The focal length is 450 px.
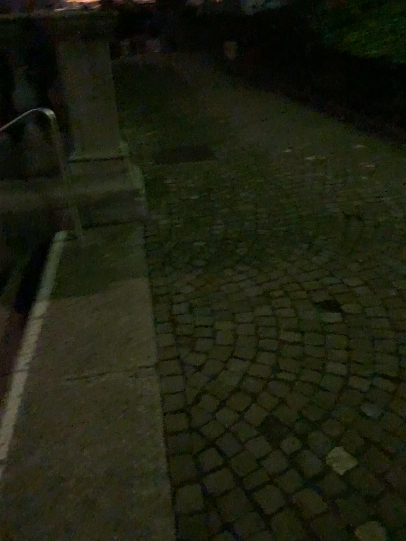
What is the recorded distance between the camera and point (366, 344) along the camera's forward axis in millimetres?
2076

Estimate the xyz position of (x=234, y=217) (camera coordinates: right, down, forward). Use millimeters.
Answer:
(254, -366, 3484)

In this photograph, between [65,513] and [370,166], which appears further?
[370,166]

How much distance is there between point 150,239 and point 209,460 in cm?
189

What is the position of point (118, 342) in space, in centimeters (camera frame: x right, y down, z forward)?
(-41, 38, 219)

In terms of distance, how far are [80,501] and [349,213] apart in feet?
8.83

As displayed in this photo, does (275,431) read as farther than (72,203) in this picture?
No

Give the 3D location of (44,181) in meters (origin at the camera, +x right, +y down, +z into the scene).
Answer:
(-1.19, -0.63, 3.37)

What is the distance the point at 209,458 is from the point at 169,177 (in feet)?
10.5

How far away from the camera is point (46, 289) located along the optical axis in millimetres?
2699

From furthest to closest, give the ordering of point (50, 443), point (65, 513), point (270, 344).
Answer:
point (270, 344)
point (50, 443)
point (65, 513)

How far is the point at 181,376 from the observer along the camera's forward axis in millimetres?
1966

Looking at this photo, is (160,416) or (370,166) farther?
(370,166)

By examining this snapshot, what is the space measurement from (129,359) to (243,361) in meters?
0.53

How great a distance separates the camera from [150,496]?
4.81 feet

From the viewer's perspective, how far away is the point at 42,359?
84.2 inches

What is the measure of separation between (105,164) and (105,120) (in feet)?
1.06

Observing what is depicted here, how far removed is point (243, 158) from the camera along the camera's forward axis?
4.67 metres

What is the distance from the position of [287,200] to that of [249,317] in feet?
5.40

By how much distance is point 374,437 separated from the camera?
1633 mm

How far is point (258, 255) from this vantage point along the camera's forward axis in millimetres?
2922

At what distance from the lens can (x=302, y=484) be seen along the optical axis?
4.87ft

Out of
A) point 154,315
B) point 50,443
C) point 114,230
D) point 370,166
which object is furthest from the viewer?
point 370,166
